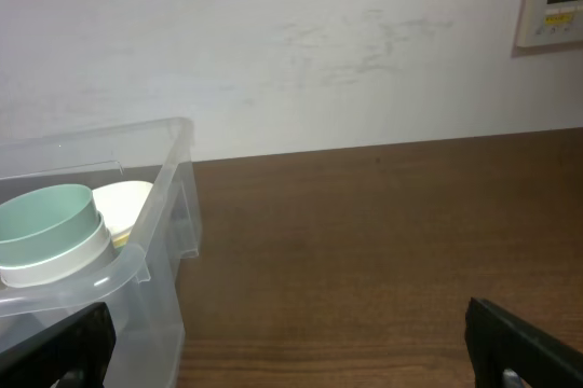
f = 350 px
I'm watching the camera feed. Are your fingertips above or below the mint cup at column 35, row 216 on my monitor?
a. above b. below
b.
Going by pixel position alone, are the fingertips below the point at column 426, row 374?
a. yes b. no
b.
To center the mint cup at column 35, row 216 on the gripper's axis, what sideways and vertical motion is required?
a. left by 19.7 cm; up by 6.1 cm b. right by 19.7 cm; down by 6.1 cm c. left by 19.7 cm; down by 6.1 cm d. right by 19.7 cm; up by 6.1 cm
c.
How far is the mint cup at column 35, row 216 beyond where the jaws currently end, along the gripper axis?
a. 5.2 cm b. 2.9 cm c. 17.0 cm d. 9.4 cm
c.
